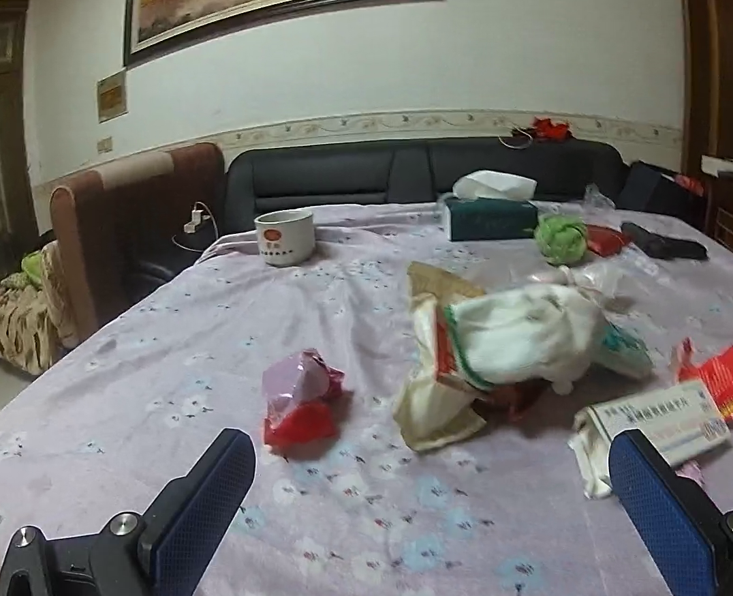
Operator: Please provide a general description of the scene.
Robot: The photograph shows an indoor room in which a broad surface covered by a pale cloth holds a mug, a tissue box, a white glove-like fabric item and various packages. Dark and brown upholstered furniture stands behind it against a light wall with a decorative border and part of a framed picture. Two gripper fingers are visible in the lower corners.
Operator: the depth at the spot at pixel x=314, y=304? Roughly is fine.
Robot: approx. 46cm
Operator: For this image, determine the depth of the spot at pixel x=727, y=168. Roughly is fine.
Robot: approx. 91cm
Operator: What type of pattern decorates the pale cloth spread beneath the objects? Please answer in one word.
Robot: Floral
Operator: Say how far the spot at pixel x=727, y=168 is from the spot at pixel x=612, y=579. Roughly is fine.
Robot: approx. 139cm
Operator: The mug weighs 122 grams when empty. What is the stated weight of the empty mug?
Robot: 122 grams
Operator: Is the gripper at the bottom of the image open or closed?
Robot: The gripper is open.
Operator: How far apart are the spot at pixel x=114, y=108 and the table @ x=368, y=573 in real space, point to point? Roughly is fine.
Robot: approx. 299cm
